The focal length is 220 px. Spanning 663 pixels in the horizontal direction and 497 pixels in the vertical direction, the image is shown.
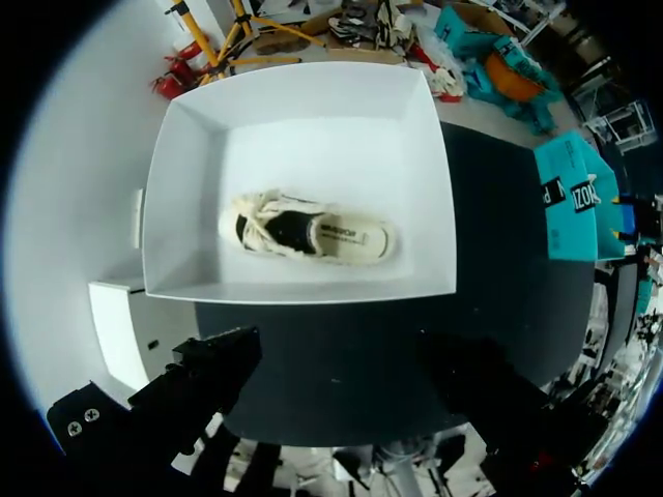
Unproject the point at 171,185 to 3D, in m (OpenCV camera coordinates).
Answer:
(-0.251, -0.104, 0.249)

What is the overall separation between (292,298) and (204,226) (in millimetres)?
244

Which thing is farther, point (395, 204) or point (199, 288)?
point (395, 204)

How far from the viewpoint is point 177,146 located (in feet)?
0.807

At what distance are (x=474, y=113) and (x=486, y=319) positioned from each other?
1.449m

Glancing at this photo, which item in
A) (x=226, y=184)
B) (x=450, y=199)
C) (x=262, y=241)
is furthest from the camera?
(x=226, y=184)

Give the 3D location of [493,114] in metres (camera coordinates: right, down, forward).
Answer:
(1.132, -1.015, 1.033)

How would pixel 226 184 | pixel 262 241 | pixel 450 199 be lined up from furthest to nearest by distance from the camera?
1. pixel 226 184
2. pixel 262 241
3. pixel 450 199

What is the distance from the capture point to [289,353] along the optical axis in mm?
343

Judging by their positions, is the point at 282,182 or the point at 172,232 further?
the point at 282,182

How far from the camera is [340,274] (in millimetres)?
338

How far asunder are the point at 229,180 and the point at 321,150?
0.554 feet

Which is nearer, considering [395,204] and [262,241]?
[262,241]

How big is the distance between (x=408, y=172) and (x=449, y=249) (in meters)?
0.170

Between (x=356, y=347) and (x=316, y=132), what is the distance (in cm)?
37.5

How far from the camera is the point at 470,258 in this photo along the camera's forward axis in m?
0.346

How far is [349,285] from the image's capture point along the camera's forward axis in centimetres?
30.1

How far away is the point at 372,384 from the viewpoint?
0.346 metres

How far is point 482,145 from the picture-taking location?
1.129 ft

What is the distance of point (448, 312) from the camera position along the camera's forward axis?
34.6cm

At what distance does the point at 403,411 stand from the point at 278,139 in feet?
1.884

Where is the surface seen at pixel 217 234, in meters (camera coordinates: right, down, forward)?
(-0.208, -0.034, 0.337)

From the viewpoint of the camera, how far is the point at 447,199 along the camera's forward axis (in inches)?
8.37
